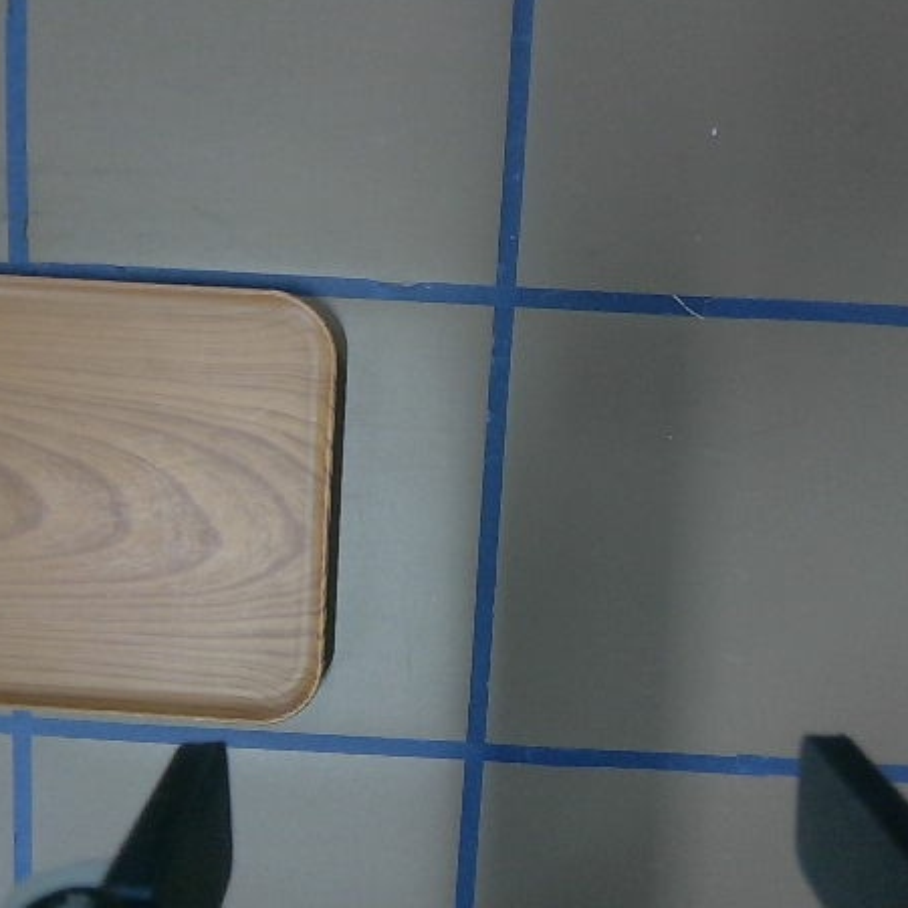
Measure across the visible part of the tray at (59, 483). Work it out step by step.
Actual size ≈ 22.7 cm
Edges: (40, 706), (66, 281)
Size in the image = √((66 − 40)² + (706 − 281)²) = 426 px
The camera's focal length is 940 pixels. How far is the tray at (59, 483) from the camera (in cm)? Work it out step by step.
Distance = focal length × actual size ÷ size in the image = 940 × 22.7 ÷ 426 = 50.1 cm
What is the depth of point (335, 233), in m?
0.468
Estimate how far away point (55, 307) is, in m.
0.474
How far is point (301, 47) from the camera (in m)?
0.457
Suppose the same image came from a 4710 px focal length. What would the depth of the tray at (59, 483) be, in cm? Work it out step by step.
Distance = focal length × actual size ÷ size in the image = 4710 × 22.7 ÷ 426 = 251.0 cm
